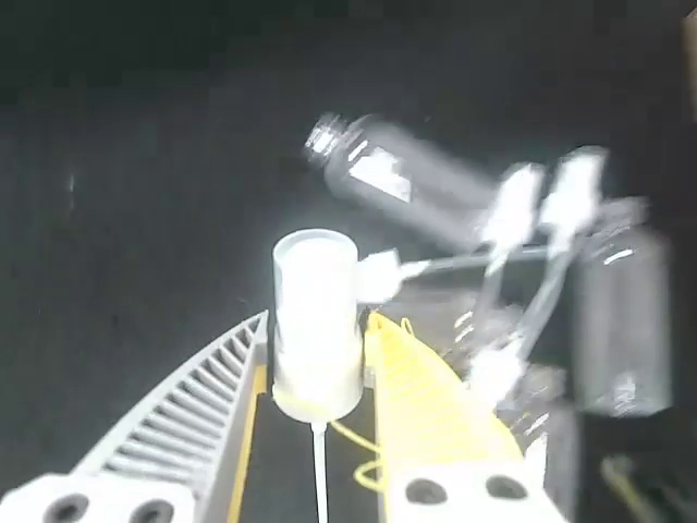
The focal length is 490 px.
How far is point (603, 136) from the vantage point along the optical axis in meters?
0.286

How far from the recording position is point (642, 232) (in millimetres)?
285

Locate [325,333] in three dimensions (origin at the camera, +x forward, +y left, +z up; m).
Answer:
(0.114, 0.002, -0.018)

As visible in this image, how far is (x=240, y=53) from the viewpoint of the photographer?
0.995ft

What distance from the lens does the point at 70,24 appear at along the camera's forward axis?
12.43 inches

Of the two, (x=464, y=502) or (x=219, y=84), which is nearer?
(x=464, y=502)

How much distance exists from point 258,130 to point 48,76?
14.2 centimetres

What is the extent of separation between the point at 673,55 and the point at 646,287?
13.3cm

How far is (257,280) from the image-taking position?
0.304m

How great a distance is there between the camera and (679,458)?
0.925ft

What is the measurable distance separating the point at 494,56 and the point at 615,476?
0.828ft

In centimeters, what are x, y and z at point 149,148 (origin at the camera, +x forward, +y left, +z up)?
(31.0, 11.5, 6.7)

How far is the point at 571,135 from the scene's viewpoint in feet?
0.943

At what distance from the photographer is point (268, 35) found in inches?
11.87

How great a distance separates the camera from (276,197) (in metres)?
0.303

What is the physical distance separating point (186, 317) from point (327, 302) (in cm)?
22.0

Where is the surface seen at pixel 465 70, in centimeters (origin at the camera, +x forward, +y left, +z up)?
(29.2, -7.6, 10.9)

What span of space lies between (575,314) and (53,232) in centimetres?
32.2

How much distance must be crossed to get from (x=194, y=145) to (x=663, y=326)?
0.970 feet

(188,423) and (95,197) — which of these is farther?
(95,197)

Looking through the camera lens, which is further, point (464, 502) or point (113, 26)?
point (113, 26)
